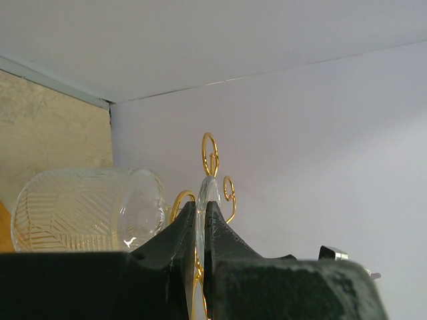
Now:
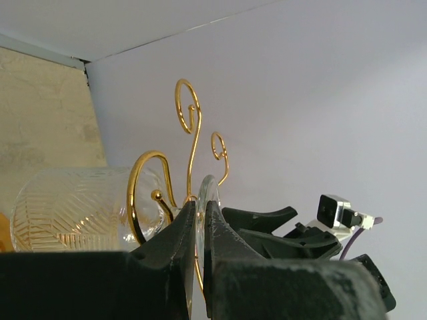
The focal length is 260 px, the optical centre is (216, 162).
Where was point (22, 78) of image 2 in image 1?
[57, 114]
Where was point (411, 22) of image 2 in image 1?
[404, 96]
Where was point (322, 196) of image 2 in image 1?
[322, 247]
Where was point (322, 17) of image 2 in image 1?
[326, 84]
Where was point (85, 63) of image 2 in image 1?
[110, 103]
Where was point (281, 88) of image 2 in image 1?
[287, 142]
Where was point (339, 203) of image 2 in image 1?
[337, 254]
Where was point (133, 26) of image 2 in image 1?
[159, 78]
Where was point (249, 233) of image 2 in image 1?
hidden
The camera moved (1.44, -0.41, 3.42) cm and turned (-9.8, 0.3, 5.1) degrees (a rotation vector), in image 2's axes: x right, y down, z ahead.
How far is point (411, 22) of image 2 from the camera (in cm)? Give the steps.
Same point in image 1: (404, 96)
Lens distortion: small
With the camera's turn undone = (404, 96) rotated by (9.8, -0.3, -5.1) degrees = (405, 28)
Shift in x = 405 - 411 = -6 px, too small to triangulate
Estimated depth ≈ 51.7 cm
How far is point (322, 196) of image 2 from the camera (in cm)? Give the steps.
Same point in image 1: (322, 247)
Lens distortion: small
With the camera's turn undone = (322, 247) rotated by (9.8, -0.3, -5.1) degrees = (322, 191)
Shift in y = 191 - 196 = -5 px, too small to triangulate
Estimated depth ≈ 39.0 cm
